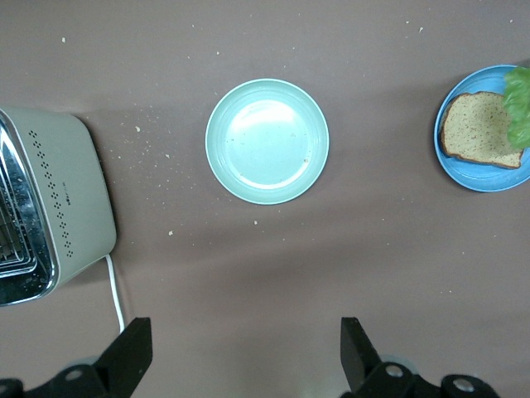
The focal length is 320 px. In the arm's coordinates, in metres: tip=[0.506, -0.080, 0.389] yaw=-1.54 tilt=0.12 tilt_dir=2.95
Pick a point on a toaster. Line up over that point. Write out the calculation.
Toaster: at (58, 228)
Going straight down, the gripper lands at: (267, 192)
Error right in the picture ≈ -0.263 m
Error up in the picture ≈ -0.016 m
Picture right, in the arm's axes = (cos(yaw), sin(yaw)) = (cos(-1.54), sin(-1.54)) = (0.031, -1.000)
Picture up, in the arm's axes = (-sin(yaw), cos(yaw)) = (1.000, 0.031)
Move = error right · picture right + error up · picture up = -0.263 · (0.031, -1.000) + (-0.016) · (1.000, 0.031) = (-0.024, 0.263) m
Goal = tip + move = (0.506, -0.080) + (-0.024, 0.263) = (0.482, 0.183) m
Distance to move = √((-0.024)² + 0.263²) = 0.264 m
Lined up before moving (within 0.02 m)? 0.264 ≥ 0.02, so no
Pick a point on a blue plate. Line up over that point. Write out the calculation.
Blue plate: at (267, 137)
Going straight down, the gripper lands at: (267, 192)
Error right in the picture ≈ 0.003 m
Error up in the picture ≈ 0.091 m
Picture right, in the arm's axes = (cos(yaw), sin(yaw)) = (cos(-1.54), sin(-1.54)) = (0.031, -1.000)
Picture up, in the arm's axes = (-sin(yaw), cos(yaw)) = (1.000, 0.031)
Move = error right · picture right + error up · picture up = 0.003 · (0.031, -1.000) + 0.091 · (1.000, 0.031) = (0.091, 0.000) m
Goal = tip + move = (0.506, -0.080) + (0.091, 0.000) = (0.597, -0.080) m
Distance to move = √(0.091² + 0.000²) = 0.091 m
Lined up before moving (within 0.02 m)? 0.091 ≥ 0.02, so no
